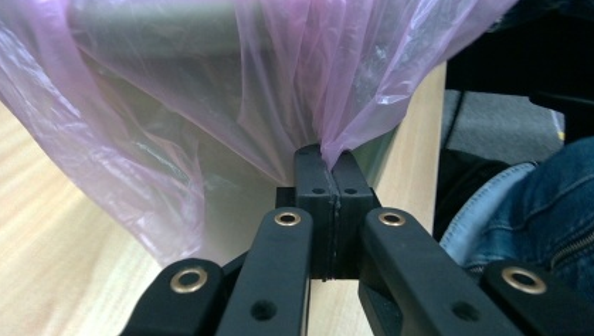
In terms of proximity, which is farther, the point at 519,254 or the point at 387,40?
the point at 519,254

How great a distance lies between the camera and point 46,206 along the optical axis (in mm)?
288

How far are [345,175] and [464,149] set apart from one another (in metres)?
1.332

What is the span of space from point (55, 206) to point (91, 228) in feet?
0.177

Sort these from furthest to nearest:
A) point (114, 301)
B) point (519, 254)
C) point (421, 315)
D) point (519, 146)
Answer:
point (519, 146) > point (519, 254) > point (114, 301) > point (421, 315)

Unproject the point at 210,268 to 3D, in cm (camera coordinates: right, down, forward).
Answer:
(-1.7, 2.0, 6.0)

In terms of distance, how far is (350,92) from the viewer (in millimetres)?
104

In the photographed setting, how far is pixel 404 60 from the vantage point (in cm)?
10.0

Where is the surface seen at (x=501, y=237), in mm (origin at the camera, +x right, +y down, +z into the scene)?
(186, 63, 279)

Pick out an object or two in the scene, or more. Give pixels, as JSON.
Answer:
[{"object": "bag", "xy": [279, 104]}]

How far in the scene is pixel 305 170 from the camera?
0.308 ft

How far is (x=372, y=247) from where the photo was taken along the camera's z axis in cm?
7.2

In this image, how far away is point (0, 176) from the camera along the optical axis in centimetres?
32.0

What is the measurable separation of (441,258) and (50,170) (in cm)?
39.2

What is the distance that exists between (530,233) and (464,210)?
0.076 m

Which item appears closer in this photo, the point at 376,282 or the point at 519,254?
the point at 376,282

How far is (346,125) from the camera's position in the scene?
0.352ft

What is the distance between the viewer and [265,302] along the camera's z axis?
2.01 inches
